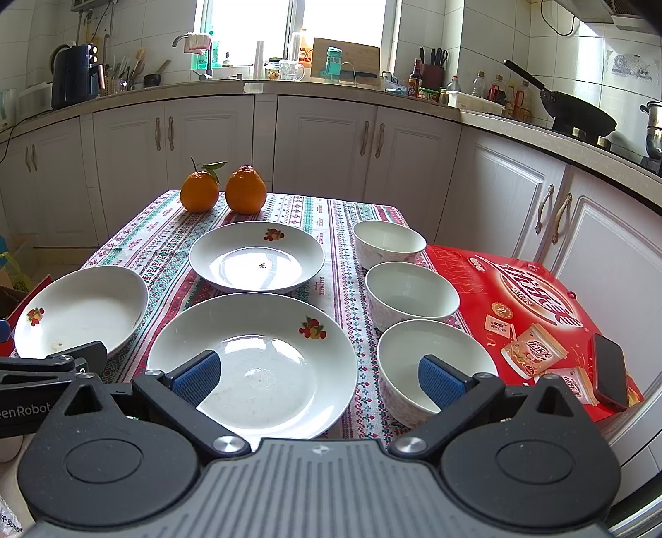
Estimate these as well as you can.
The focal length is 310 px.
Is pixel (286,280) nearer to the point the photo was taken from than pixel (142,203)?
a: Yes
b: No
a
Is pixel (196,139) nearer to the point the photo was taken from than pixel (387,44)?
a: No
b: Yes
b
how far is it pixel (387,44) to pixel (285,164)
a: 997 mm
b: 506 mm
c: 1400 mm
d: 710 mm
a
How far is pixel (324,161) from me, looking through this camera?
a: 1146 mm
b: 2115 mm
a
